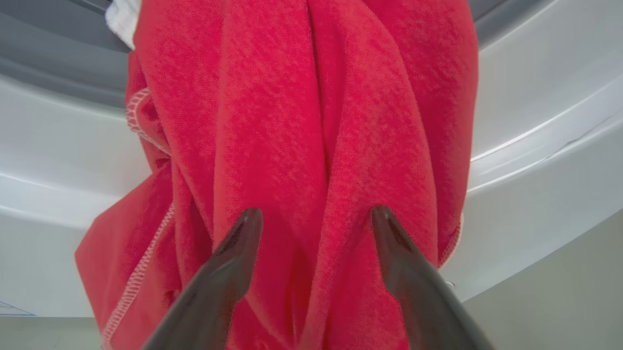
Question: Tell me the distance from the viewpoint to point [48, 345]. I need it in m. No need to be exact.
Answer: 0.32 m

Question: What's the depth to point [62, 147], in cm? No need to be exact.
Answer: 17 cm

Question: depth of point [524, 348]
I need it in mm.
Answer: 383 mm

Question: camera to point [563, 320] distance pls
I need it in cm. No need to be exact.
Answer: 42 cm

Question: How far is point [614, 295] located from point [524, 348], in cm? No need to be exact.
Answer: 25 cm

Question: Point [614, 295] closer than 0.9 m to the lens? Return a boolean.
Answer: true

